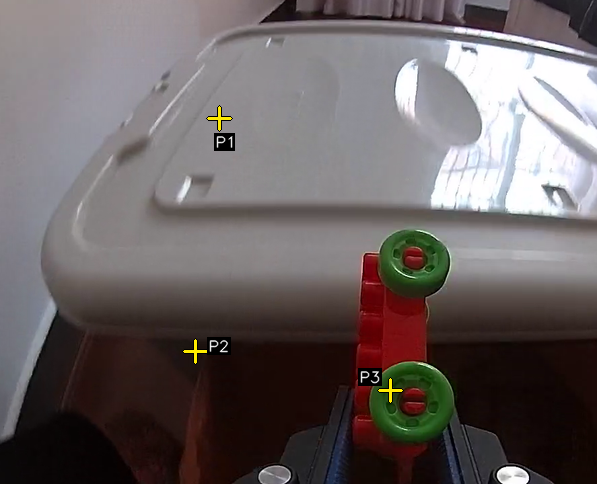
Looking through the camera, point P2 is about 237 mm away.
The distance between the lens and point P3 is 86 mm.
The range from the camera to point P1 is 317 mm.
